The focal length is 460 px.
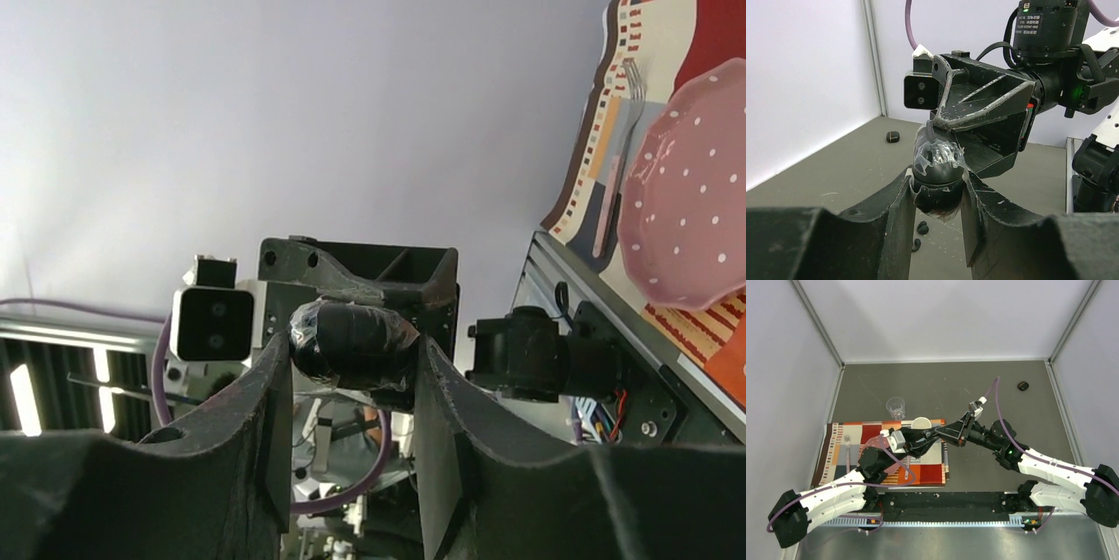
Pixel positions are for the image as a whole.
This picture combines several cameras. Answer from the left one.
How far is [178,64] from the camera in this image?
61.8cm

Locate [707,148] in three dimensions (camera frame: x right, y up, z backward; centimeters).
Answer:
(27.6, 11.1, -37.2)

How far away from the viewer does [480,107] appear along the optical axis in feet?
2.10

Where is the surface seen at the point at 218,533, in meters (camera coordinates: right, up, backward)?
(-0.021, -0.033, -0.061)

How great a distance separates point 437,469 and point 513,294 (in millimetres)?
715

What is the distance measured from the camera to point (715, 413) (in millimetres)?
349

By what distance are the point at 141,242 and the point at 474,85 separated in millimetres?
563

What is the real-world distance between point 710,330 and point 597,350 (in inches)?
4.28

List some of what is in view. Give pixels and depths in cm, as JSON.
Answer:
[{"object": "pink dotted plate", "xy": [687, 199], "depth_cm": 38.9}]

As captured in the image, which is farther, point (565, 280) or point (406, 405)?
point (565, 280)

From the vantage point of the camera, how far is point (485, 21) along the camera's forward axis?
59.3cm

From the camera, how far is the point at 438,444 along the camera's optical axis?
8.8 cm

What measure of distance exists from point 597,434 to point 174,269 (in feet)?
2.16

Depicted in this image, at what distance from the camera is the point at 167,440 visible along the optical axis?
69 millimetres

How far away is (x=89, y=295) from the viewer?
0.78 metres

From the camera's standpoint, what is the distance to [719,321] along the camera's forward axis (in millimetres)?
351

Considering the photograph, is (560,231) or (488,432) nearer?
(488,432)
